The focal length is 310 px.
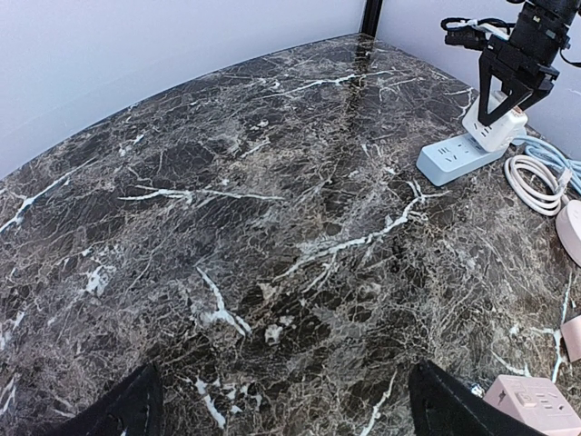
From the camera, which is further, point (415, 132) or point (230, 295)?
point (415, 132)

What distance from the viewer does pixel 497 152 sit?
349mm

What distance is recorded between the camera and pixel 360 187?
0.319 m

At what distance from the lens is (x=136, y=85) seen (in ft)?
1.346

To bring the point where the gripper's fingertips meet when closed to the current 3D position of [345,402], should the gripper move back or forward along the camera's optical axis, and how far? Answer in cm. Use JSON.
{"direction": "forward", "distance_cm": 9.9}

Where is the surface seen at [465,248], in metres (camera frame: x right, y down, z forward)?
(0.185, 0.030, 0.279)

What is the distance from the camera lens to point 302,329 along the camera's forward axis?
22.5 cm

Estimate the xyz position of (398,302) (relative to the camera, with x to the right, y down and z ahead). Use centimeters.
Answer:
(9.7, 7.0, 24.2)

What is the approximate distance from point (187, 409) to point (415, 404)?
0.533 ft

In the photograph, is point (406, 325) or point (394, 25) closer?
point (406, 325)

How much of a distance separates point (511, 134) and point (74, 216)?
0.501 m

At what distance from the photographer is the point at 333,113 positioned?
1.318ft

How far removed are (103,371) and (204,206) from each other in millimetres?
175

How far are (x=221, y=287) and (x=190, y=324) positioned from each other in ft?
0.130

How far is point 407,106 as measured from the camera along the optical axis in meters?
0.433

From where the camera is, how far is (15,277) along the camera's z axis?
226 millimetres

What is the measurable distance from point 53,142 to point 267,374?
1.390ft

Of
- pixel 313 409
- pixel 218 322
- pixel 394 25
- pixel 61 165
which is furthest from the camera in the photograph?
pixel 394 25

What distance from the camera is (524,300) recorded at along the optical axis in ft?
0.794

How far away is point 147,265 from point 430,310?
0.805ft

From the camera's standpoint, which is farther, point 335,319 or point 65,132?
point 65,132

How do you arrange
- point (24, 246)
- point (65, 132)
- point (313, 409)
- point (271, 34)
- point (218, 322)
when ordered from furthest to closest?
1. point (271, 34)
2. point (65, 132)
3. point (24, 246)
4. point (218, 322)
5. point (313, 409)

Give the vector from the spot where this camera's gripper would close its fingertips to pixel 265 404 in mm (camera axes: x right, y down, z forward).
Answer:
(-15, 74, 97)

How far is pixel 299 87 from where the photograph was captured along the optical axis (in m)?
0.441

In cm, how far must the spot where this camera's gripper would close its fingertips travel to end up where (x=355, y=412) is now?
13.5

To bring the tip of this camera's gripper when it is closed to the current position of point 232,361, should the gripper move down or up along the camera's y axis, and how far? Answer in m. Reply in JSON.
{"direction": "down", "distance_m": 0.048}

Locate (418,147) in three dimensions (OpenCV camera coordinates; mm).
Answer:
(176, -93, 371)
